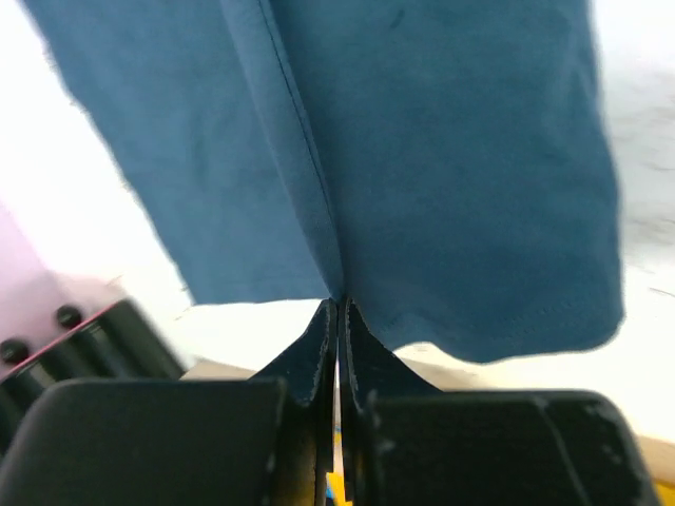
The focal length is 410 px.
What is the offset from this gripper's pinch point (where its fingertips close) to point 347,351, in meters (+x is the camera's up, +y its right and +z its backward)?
(-0.004, 0.003, 0.054)

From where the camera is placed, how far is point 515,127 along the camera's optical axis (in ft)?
0.528

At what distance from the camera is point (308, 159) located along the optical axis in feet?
0.701

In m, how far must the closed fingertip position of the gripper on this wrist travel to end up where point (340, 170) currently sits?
0.086

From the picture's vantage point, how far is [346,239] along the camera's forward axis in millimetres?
218

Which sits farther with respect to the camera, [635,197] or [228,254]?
[228,254]

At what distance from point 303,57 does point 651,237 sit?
0.548ft

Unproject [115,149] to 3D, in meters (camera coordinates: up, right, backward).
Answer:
(0.079, -0.169, -0.305)

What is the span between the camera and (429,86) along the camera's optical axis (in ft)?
0.559

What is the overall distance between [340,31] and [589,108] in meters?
0.105

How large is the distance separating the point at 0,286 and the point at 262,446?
1.963 feet

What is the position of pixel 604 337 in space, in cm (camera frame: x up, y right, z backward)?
(-3.8, 12.0, -18.8)

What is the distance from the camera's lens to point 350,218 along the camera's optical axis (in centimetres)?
21.5

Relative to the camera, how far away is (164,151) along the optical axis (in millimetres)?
278

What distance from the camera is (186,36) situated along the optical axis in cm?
22.5

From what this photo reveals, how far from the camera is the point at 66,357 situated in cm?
38.1

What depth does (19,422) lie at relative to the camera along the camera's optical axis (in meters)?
0.346

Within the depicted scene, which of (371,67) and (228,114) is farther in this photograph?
(228,114)

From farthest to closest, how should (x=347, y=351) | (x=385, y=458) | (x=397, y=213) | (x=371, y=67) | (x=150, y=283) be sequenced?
(x=150, y=283) → (x=397, y=213) → (x=371, y=67) → (x=347, y=351) → (x=385, y=458)

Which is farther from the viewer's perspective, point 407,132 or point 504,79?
point 407,132

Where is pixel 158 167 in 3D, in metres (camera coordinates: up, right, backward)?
(0.062, -0.129, -0.288)

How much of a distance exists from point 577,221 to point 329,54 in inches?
5.06

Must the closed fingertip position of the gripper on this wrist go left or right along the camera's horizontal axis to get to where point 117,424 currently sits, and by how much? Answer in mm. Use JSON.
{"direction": "left", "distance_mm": 16}

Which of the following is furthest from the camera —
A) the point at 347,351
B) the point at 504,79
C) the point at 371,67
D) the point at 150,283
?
the point at 150,283

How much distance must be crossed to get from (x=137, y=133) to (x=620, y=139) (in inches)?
11.07

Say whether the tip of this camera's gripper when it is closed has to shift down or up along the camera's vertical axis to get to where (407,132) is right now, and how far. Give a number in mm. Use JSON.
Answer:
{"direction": "up", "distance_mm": 73}

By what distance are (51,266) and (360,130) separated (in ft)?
1.629
